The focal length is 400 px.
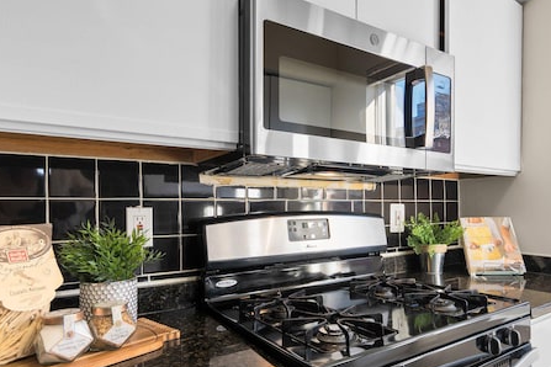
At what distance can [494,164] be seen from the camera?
5.17ft

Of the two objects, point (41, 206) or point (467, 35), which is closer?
point (41, 206)

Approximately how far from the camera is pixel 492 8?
1557 millimetres

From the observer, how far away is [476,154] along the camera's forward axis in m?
1.48

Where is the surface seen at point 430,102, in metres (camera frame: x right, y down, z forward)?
(0.48, -0.25, 1.21)

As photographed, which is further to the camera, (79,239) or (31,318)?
(79,239)

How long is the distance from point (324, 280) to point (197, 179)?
1.78 feet

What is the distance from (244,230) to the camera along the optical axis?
1.23m

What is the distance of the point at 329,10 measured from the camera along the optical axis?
1.08 metres

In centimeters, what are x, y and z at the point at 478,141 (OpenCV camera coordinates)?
(79, -16, 150)

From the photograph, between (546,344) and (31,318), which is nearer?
(31,318)

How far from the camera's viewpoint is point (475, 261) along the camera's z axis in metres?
1.60

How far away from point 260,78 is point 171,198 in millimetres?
483

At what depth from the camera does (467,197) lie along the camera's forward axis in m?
1.97

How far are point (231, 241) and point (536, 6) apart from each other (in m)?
1.65

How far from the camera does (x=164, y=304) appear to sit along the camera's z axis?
117 cm

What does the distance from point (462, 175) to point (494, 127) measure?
392mm

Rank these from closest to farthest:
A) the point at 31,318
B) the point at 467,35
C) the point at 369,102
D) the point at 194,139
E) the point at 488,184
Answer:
the point at 31,318 < the point at 194,139 < the point at 369,102 < the point at 467,35 < the point at 488,184

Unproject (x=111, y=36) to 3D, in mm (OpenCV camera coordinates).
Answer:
(-330, -298, 851)

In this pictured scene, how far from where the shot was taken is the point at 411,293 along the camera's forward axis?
3.86 feet

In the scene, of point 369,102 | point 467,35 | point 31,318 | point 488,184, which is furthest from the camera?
point 488,184

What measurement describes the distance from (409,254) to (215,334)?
106 centimetres

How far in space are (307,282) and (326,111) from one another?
59 cm
